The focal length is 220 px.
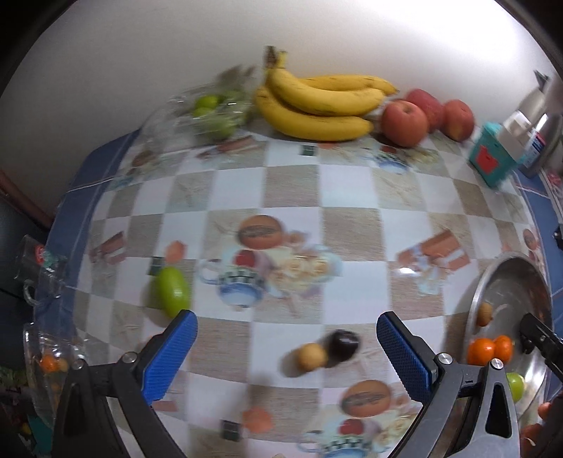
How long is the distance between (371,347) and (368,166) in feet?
0.682

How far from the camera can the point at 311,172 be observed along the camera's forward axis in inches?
9.70

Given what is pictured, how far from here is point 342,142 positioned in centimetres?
26.6

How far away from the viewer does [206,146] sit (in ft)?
0.959

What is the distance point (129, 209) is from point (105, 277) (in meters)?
0.108

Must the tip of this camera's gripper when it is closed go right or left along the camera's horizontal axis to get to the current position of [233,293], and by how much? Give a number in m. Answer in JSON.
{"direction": "left", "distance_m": 0.051}

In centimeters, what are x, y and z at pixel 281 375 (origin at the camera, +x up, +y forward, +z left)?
(-11.5, 17.1, 0.3)

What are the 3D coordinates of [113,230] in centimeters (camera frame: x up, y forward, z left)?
(2.6, 25.0, 25.8)

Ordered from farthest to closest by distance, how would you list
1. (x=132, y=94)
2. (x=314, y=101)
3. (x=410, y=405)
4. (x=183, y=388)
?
(x=132, y=94) → (x=314, y=101) → (x=183, y=388) → (x=410, y=405)

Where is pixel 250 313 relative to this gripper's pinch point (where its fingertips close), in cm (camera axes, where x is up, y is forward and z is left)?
(-2.7, 6.5, 3.3)

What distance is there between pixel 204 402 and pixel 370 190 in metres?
0.291

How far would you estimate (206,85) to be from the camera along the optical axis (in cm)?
29.8

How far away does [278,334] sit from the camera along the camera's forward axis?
0.186m

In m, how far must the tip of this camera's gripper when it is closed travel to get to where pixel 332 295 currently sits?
0.078

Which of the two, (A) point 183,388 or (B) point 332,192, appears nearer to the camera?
(A) point 183,388

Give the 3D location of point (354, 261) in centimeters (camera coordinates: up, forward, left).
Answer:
(-1.3, 20.4, -6.8)

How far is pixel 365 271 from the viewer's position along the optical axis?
0.653 ft

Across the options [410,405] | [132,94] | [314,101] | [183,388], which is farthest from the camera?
[132,94]

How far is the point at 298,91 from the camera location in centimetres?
22.4

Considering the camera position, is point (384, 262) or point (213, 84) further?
point (213, 84)

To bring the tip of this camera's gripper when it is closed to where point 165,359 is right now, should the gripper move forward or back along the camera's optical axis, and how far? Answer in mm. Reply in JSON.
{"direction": "back", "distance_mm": 60}

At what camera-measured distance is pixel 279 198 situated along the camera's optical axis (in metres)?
0.238

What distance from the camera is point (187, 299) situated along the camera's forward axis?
18.8 centimetres

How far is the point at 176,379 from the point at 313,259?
0.191 meters

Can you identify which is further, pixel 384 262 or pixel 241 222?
pixel 241 222

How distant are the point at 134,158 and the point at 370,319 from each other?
0.459 m

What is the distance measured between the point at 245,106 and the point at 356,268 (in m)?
0.252
